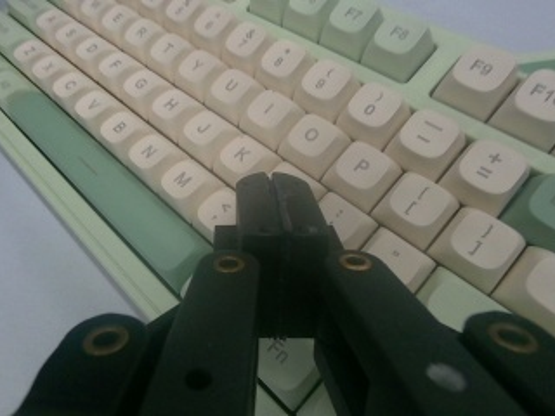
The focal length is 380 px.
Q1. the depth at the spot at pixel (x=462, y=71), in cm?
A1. 12.0 centimetres

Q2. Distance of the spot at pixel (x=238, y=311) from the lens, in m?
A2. 0.061 metres

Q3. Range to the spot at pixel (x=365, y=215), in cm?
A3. 11.1 centimetres

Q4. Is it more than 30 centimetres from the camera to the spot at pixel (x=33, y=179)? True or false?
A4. false

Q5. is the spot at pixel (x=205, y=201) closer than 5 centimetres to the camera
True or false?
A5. false

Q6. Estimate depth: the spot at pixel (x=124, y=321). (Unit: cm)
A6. 5.9 centimetres

